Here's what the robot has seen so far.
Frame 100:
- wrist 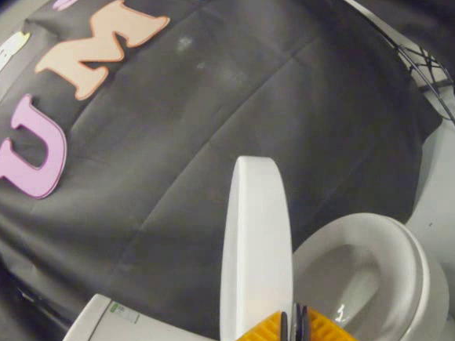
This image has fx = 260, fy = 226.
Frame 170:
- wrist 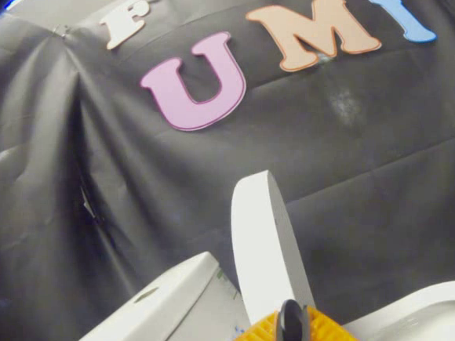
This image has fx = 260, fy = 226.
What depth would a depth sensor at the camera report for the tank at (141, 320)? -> 8.9in.
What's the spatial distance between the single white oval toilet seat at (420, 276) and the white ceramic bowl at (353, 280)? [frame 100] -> 6.6in.
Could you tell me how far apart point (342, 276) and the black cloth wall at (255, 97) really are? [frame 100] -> 23.1in.
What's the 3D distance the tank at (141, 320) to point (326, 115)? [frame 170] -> 28.5in.
